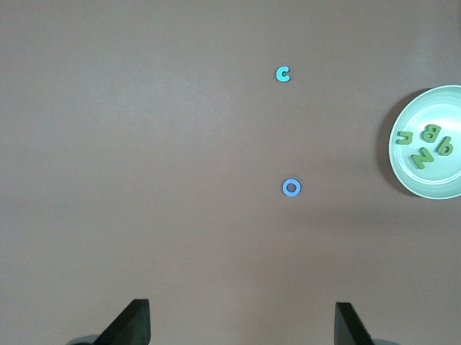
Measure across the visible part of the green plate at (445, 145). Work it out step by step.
Real size ≈ 19.7 cm
Edge pixels: (445, 86), (445, 198)
Size in the image = 198 − 86 = 112 px
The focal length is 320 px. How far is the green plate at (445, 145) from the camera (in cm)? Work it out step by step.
Depth = focal length × real size ÷ size in the image = 320 × 19.7 ÷ 112 = 56.3 cm
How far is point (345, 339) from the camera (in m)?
0.128
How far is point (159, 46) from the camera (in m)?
0.545
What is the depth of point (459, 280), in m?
0.631
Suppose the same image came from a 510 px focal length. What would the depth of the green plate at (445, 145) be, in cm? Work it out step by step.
Depth = focal length × real size ÷ size in the image = 510 × 19.7 ÷ 112 = 89.7 cm
